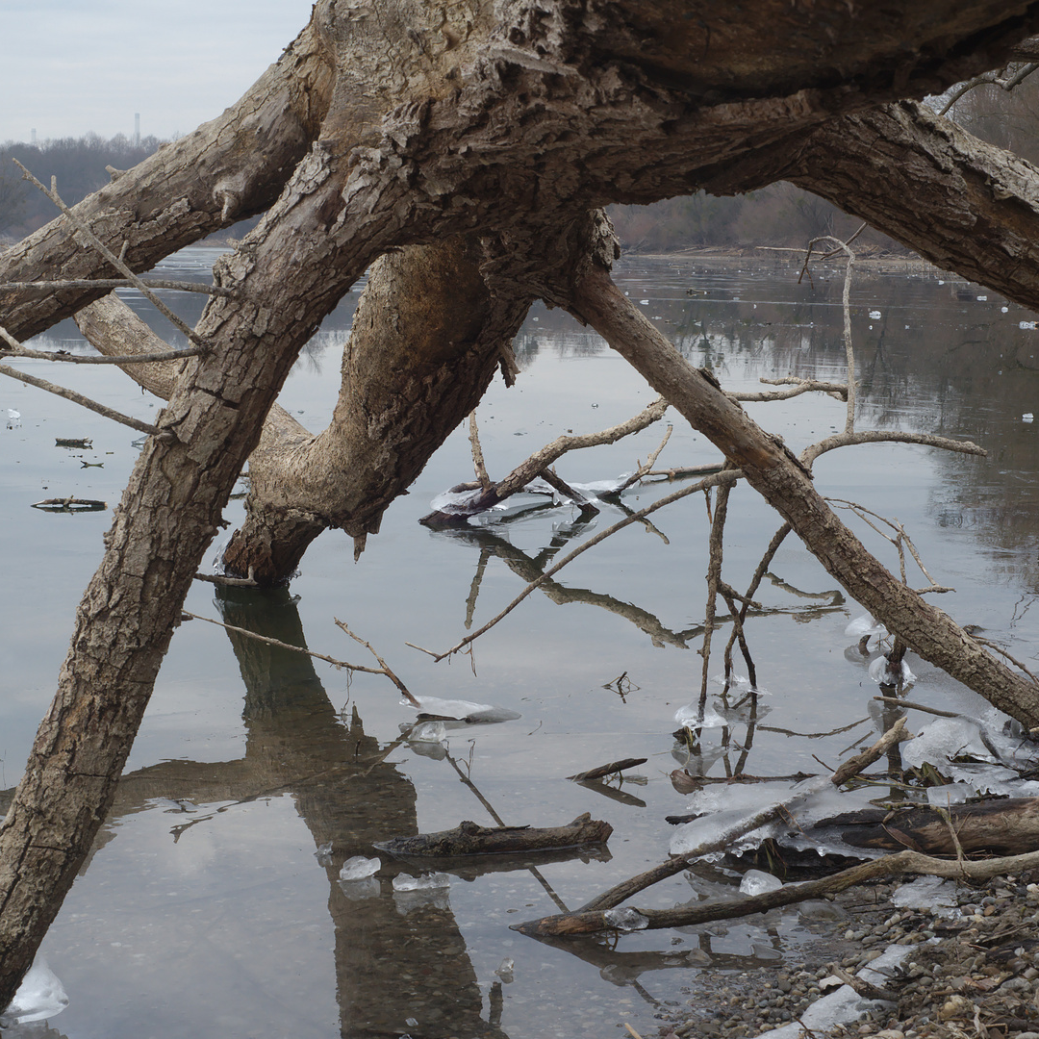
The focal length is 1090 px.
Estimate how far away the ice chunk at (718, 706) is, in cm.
392.8
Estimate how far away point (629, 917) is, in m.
2.557
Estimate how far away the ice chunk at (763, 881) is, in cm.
274.6
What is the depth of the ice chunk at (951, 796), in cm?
316.4
